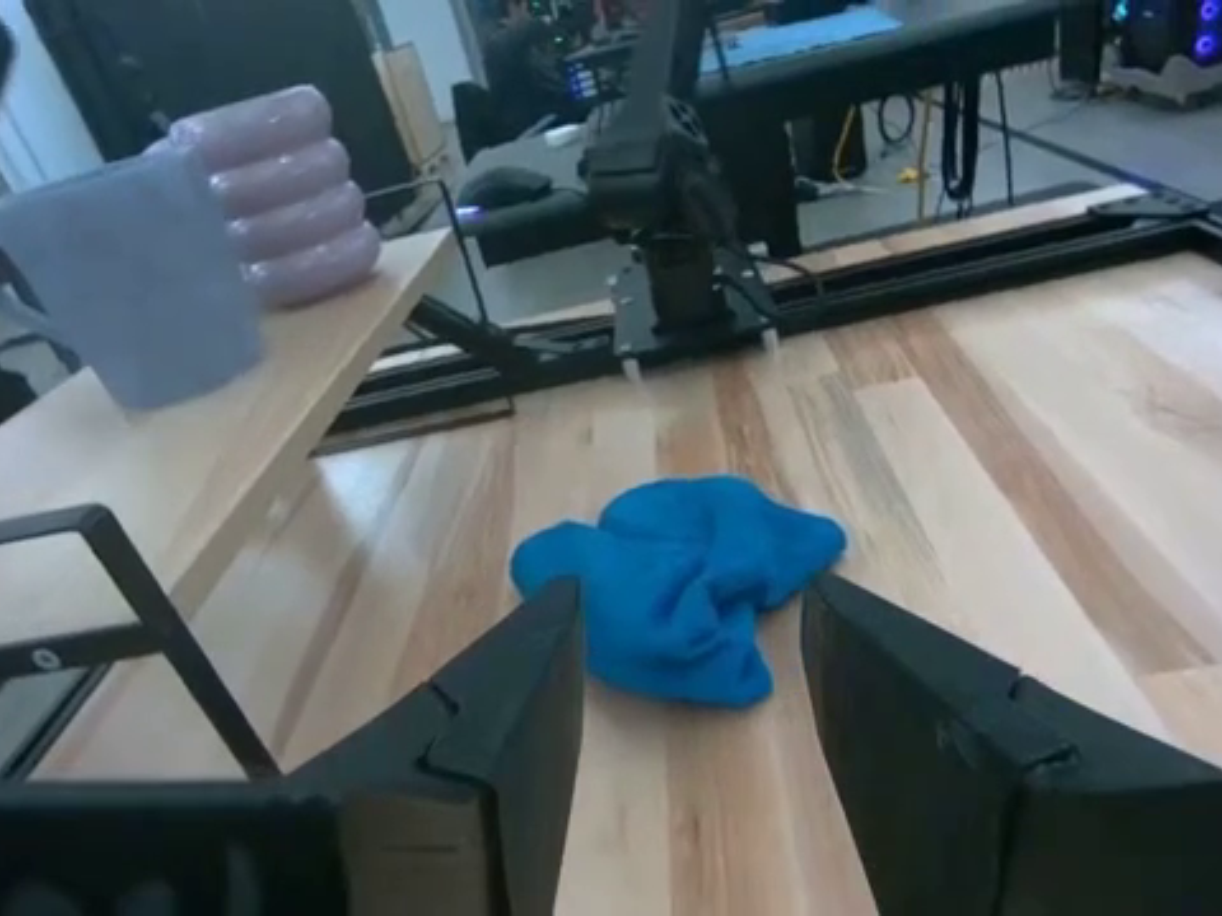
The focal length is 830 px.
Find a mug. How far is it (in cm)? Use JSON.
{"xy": [110, 237], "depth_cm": 33.1}
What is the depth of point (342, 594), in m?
0.48
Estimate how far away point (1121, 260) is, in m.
0.61
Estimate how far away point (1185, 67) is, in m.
3.75
